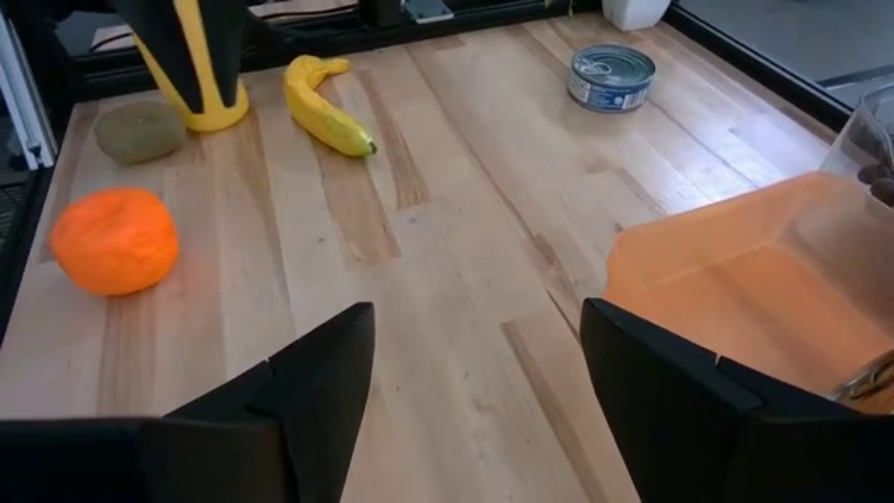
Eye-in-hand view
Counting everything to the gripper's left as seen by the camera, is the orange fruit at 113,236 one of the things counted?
Yes
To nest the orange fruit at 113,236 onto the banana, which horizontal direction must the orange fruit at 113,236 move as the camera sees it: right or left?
Right
